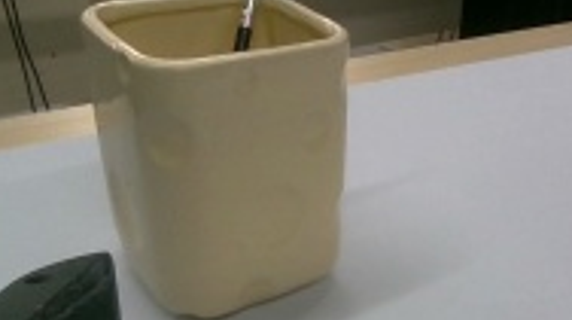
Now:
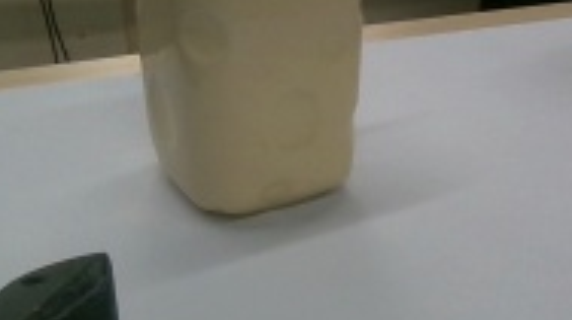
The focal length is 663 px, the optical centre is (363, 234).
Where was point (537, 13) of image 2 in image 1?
[525, 39]
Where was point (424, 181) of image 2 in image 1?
[418, 262]
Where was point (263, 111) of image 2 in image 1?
[238, 211]
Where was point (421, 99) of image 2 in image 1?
[410, 154]
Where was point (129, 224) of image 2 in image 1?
out of view
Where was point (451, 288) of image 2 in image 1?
out of view
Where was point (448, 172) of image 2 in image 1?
[444, 248]
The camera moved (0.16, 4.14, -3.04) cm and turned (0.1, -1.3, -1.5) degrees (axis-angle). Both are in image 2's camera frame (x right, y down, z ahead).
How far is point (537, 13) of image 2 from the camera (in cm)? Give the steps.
In image 1: (525, 39)
Lens distortion: small
With the camera's turn undone = (525, 39) rotated by (-0.1, 1.3, 1.5) degrees = (546, 44)
Parallax in y = 44 - 13 = 31 px
Pixels from centre = 44 - 234 = -190 px
Depth = (focal length · move down - pixels from centre · move ahead) / parallax = (663 · 4.14 - (-190) · (-3.04)) / 31 = (2744.82 - 577.6) / 31 = 2167.22 / 31 = 69.9 cm
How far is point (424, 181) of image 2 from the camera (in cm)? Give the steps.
In image 1: (418, 262)
Lens distortion: small
With the camera's turn undone = (418, 262) rotated by (-0.1, 1.3, 1.5) degrees = (432, 265)
Parallax in y = 265 - 181 = 84 px
Pixels from centre = 265 - 234 = 31 px
Depth = (focal length · move down - pixels from centre · move ahead) / parallax = (663 · 4.14 - 31 · (-3.04)) / 84 = (2744.82 - (-94.24)) / 84 = 2839.06 / 84 = 33.8 cm
